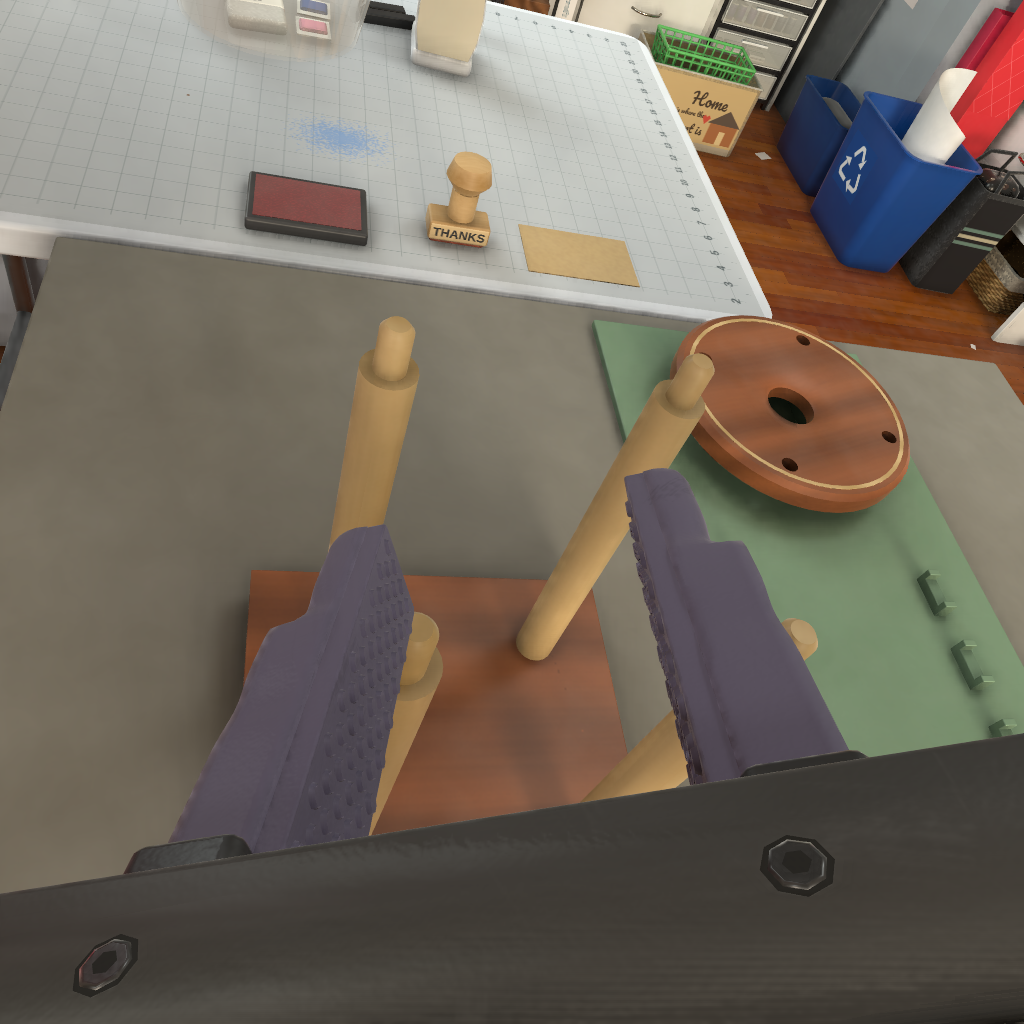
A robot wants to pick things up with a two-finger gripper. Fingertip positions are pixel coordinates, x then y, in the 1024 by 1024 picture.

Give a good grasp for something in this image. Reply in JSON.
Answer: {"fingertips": [[425, 189], [504, 198]]}

